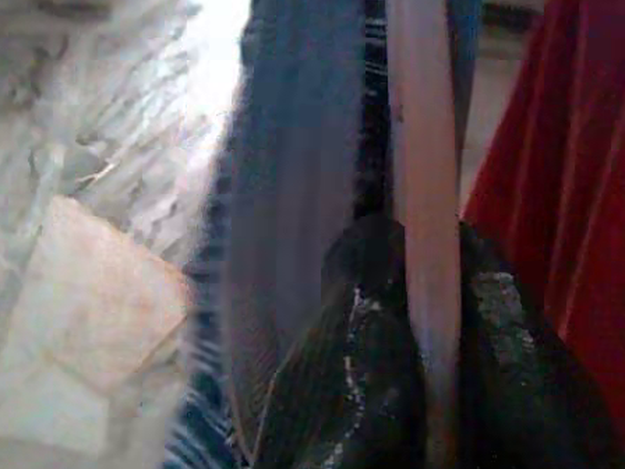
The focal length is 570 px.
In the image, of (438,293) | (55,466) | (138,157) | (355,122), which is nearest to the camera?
(438,293)

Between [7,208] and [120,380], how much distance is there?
370 mm

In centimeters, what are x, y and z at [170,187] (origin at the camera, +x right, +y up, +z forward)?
(-24.2, 8.2, 99.7)

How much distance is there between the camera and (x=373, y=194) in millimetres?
124

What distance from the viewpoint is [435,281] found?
2.68 inches

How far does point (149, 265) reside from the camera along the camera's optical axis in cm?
91.3

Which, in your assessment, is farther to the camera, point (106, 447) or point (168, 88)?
point (168, 88)

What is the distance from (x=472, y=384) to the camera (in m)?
0.061

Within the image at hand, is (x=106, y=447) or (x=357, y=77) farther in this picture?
(x=106, y=447)

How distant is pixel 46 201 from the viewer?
978 millimetres

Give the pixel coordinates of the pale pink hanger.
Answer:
[422, 133]

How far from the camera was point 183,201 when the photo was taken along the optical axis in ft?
3.218

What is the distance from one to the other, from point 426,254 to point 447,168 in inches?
0.52

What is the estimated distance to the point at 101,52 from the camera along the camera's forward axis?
3.902 ft

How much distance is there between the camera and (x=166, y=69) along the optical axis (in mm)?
1165

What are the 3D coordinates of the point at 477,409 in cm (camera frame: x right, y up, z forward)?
(1.8, -1.9, 6.0)

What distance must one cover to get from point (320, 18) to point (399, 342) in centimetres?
9.5
